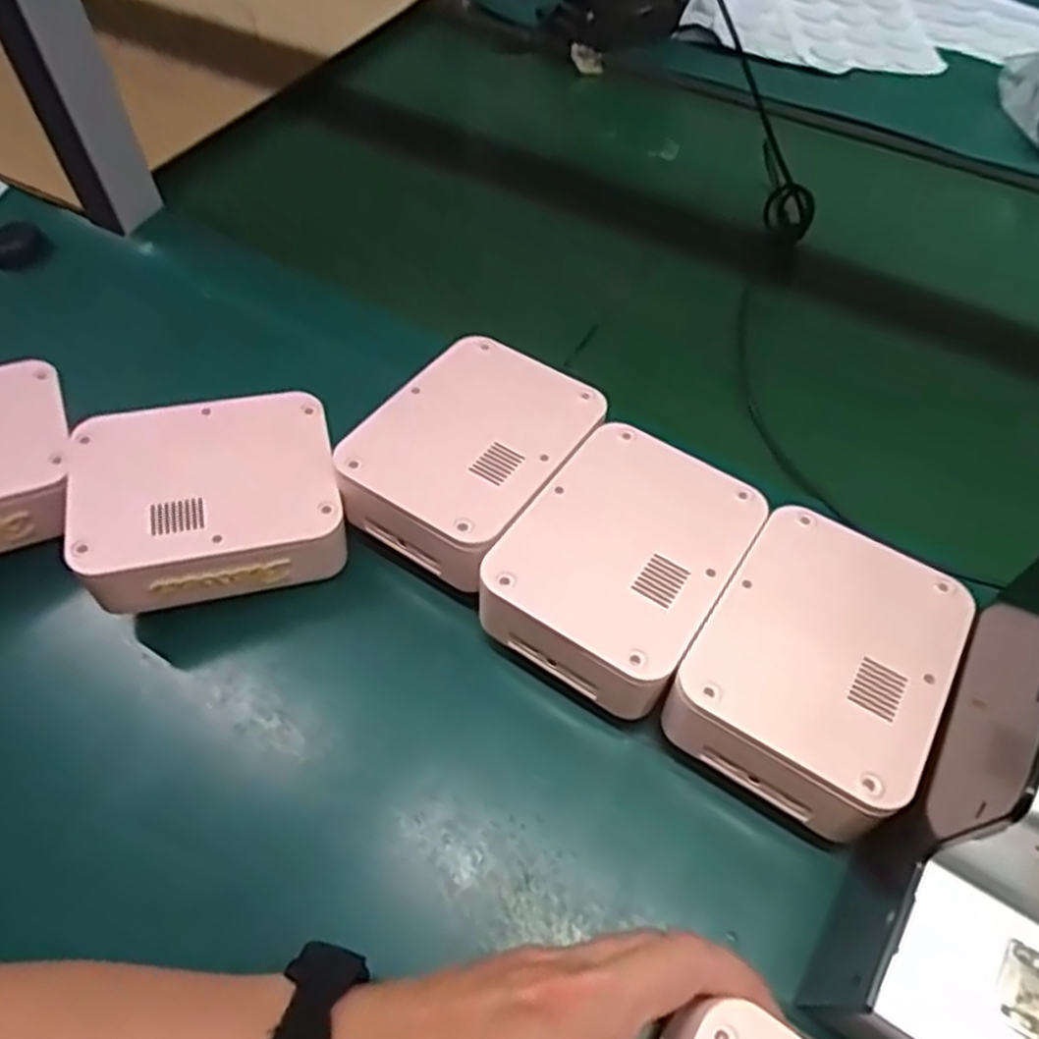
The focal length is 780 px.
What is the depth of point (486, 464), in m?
0.391
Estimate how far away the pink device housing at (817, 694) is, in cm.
34.3
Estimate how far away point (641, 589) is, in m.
0.356
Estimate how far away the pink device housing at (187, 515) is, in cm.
41.2
